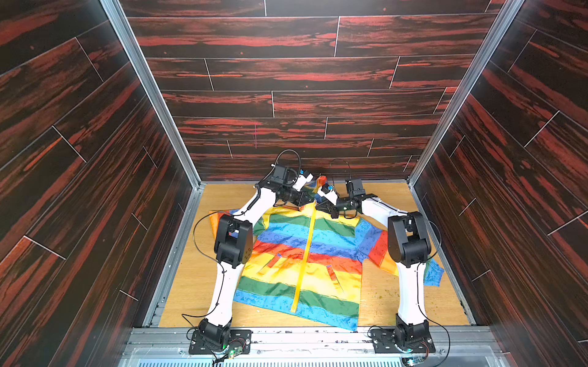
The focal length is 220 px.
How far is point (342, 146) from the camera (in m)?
1.064
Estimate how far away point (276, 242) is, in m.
0.997
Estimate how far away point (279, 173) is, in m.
0.828
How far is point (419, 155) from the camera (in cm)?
112.8
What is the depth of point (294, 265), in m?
0.911
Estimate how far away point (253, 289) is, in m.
0.860
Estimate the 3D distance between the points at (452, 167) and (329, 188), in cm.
53.2
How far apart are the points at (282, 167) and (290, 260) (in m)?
0.386
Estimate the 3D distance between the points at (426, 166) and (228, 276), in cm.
107.0
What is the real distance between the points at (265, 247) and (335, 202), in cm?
36.0
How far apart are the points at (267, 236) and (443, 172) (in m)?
0.837
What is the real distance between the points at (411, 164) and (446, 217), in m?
0.334
